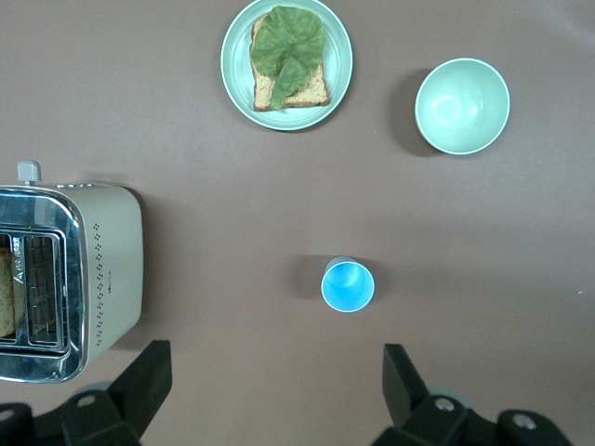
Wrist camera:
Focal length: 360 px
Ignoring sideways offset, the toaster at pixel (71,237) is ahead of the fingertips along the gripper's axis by 0.27 m.
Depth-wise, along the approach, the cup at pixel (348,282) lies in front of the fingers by 0.42 m.
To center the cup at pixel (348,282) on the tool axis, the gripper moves 0.09 m to the right and 0.07 m down.
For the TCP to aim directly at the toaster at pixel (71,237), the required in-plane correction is 0.27 m to the left and 0.03 m up.
